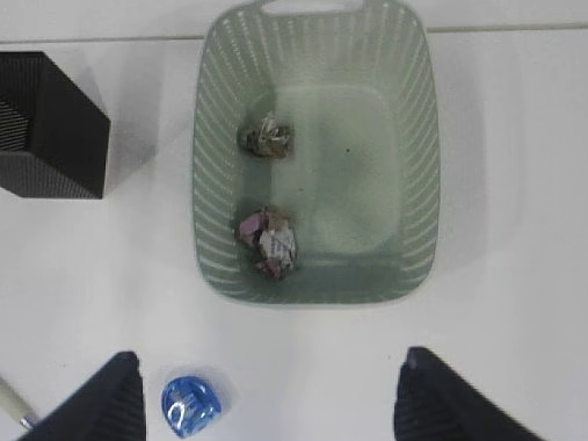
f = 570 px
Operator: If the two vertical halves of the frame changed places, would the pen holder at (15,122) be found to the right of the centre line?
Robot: Yes.
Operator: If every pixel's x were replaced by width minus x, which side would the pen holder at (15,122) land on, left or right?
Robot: Right.
